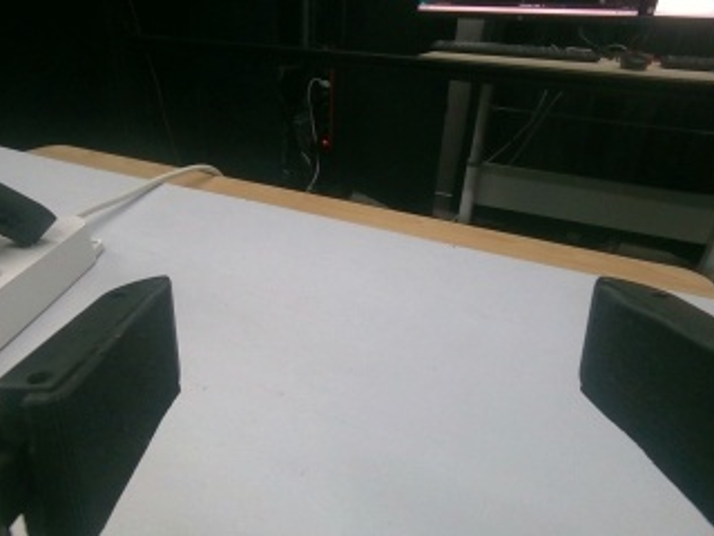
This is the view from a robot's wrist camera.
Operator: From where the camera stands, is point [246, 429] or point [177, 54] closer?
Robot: Point [246, 429].
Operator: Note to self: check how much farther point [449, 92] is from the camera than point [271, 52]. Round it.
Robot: 73 cm.
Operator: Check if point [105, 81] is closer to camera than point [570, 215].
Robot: Yes.
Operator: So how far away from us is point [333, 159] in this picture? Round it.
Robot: 236 cm.
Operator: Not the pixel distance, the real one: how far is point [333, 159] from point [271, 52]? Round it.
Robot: 114 cm.
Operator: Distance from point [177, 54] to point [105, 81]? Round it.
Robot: 24 cm.
